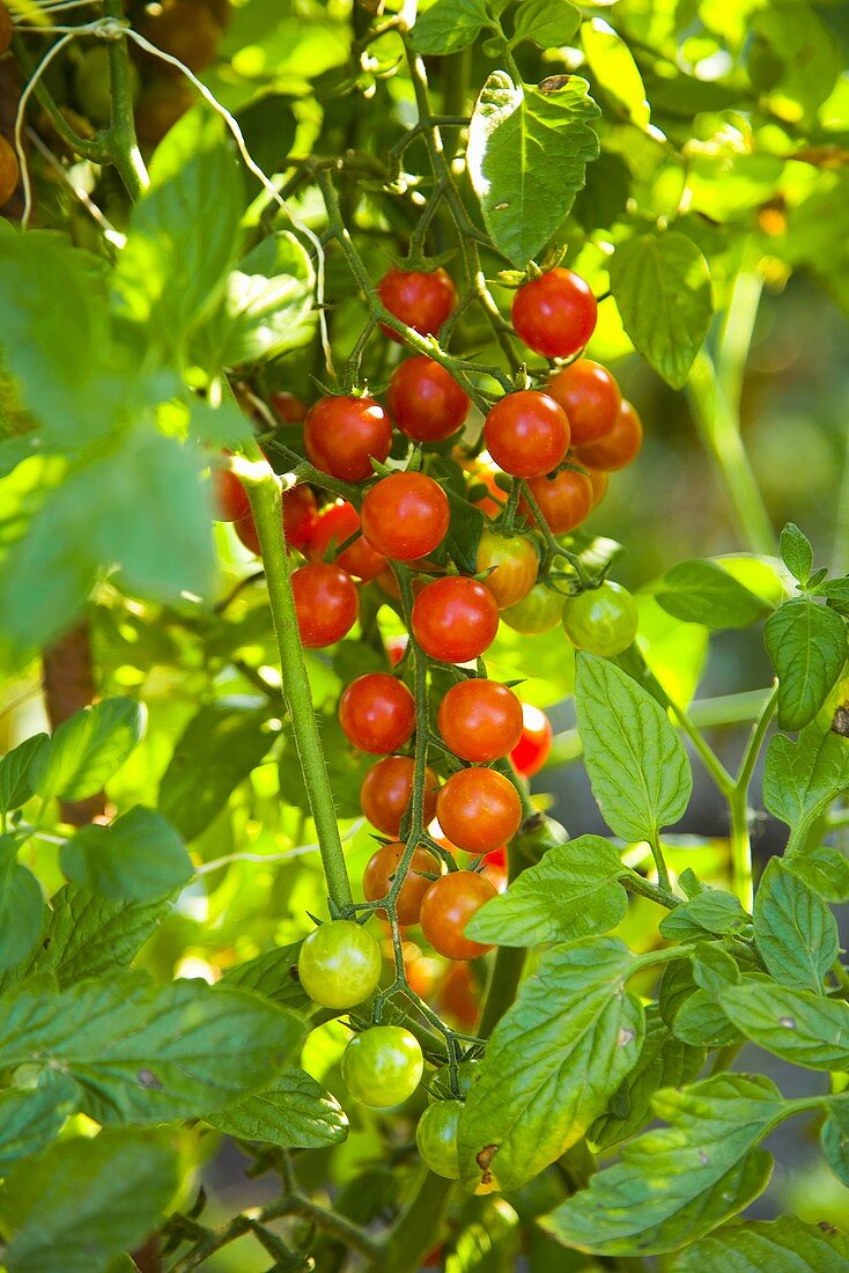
Please give distance of the cluster of cherry tomatoes at (x=444, y=632) from the green stem at (x=299, y=677). In metres, please. Roughly is fine. -> Approximately 0.05 metres.
What's the depth of the green leaf at (x=552, y=1065) in this frame (metres)? Roughly is fine. -> The camera is 0.49 metres from the green leaf at (x=552, y=1065).
How far into the scene is the green unripe tomato at (x=339, y=964), counting from the camera (metres)? Roughly is fine. -> About 0.50 metres from the camera.
